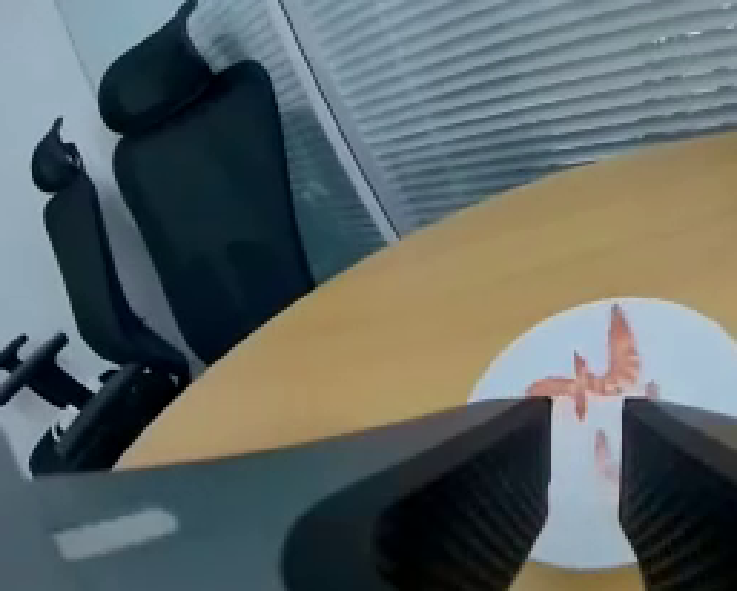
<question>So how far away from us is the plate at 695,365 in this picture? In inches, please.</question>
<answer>About 6.9 in</answer>
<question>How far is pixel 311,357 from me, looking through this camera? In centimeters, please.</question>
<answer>About 41.3 cm</answer>
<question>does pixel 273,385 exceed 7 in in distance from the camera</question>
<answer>Yes</answer>
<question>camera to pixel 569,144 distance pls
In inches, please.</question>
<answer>About 18.8 in</answer>
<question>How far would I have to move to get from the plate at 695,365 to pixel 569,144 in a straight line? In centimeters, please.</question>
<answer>About 39.0 cm</answer>
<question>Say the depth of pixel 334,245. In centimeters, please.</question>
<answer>About 95.6 cm</answer>
